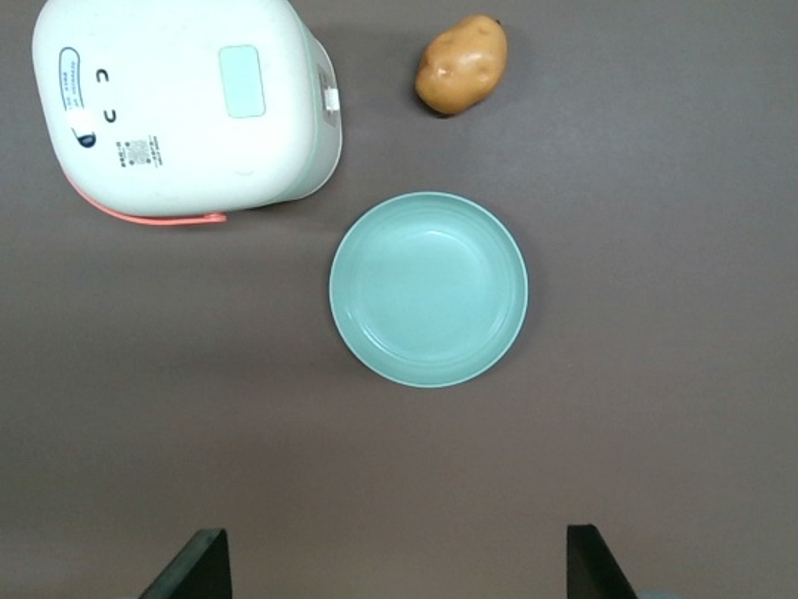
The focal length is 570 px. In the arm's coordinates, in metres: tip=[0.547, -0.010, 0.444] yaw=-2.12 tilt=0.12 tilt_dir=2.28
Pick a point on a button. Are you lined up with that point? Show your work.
Button: pixel (241, 82)
Going straight down, the gripper lands at: (447, 276)
Offset right in the image ≈ -0.129 m
Offset up in the image ≈ 0.159 m
Image right, in the arm's axes = (cos(yaw), sin(yaw)) = (cos(-2.12), sin(-2.12)) = (-0.522, -0.853)
Image up, in the arm's axes = (-sin(yaw), cos(yaw)) = (0.853, -0.522)
Move = offset right × image right + offset up × image up = -0.129 × (-0.522, -0.853) + 0.159 × (0.853, -0.522) = (0.203, 0.027) m
Goal = tip + move = (0.547, -0.010) + (0.203, 0.027) = (0.750, 0.017) m
Distance to move = √(0.203² + 0.027²) = 0.205 m
Lined up (within 0.02 m)? 0.205 ≥ 0.02, so no
